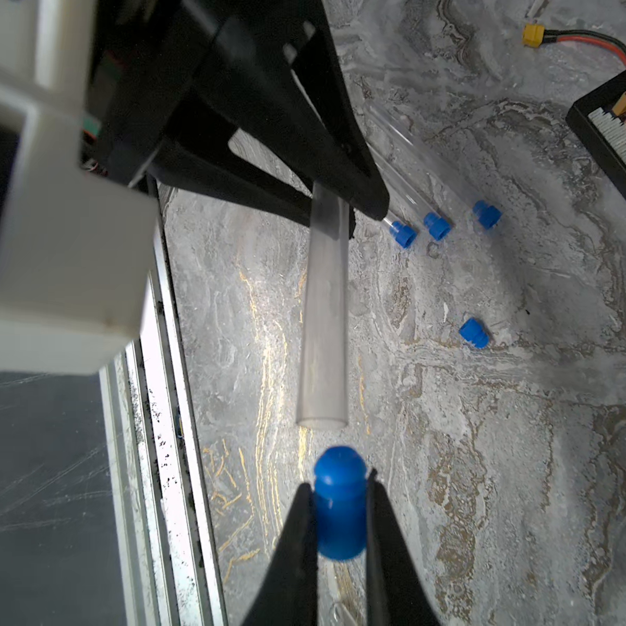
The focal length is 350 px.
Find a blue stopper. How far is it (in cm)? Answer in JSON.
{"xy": [341, 516], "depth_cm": 7.7}
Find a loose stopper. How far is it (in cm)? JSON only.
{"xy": [474, 332], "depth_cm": 27.2}
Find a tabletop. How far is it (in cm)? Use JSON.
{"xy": [569, 432], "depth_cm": 26.0}
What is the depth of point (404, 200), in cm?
31.2
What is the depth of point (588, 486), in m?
0.252
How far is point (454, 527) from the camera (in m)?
0.264
